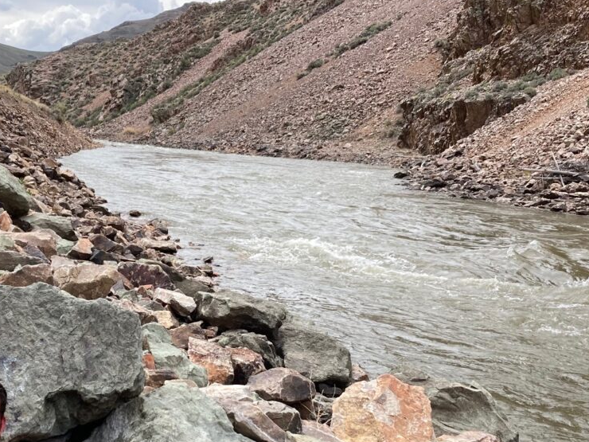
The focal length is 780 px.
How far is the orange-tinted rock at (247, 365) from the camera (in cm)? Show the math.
Opposite edges: (232, 365), (265, 365)
True size ≈ 26.7 cm
Size in the image = 265 - 232 = 33 px
Distance from the camera = focal length × true size / size in the image = 780 × 26.7 / 33 = 631.1 cm
